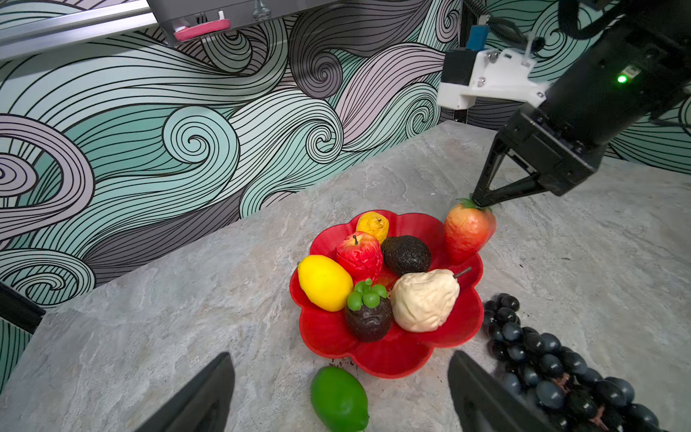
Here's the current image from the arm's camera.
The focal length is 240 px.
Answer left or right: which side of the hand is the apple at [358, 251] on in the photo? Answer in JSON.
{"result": "right"}
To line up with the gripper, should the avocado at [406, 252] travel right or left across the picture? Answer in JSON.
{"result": "left"}
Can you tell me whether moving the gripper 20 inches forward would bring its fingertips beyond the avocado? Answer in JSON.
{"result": true}
